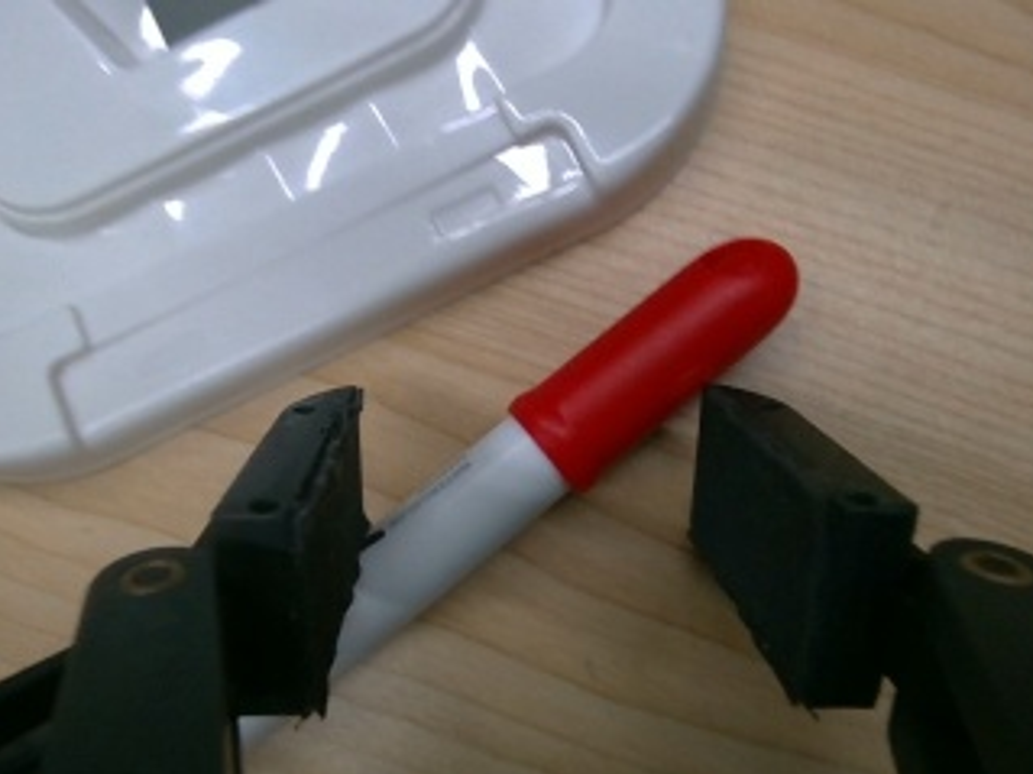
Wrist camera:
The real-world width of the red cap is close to 16 mm.
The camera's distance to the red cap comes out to 104 mm.
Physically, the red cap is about 48 mm in length.
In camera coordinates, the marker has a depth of 101 mm.
